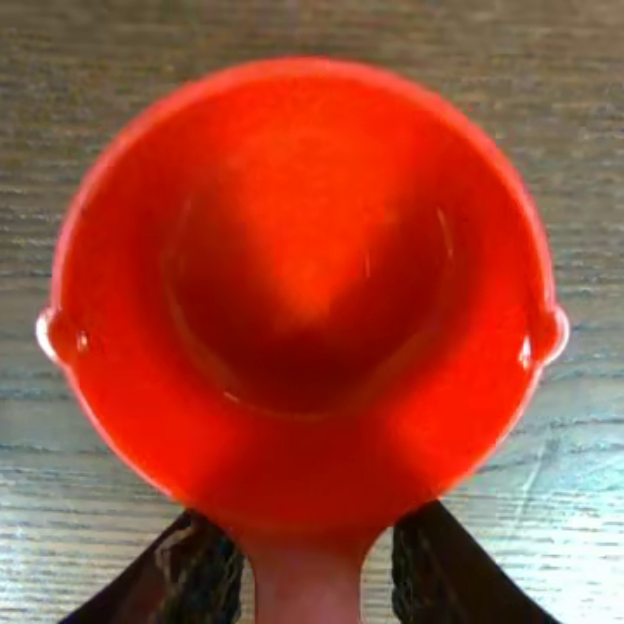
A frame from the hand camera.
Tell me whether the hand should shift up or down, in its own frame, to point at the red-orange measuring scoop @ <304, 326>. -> Up.
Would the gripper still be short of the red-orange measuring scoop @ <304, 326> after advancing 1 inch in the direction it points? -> Nope.
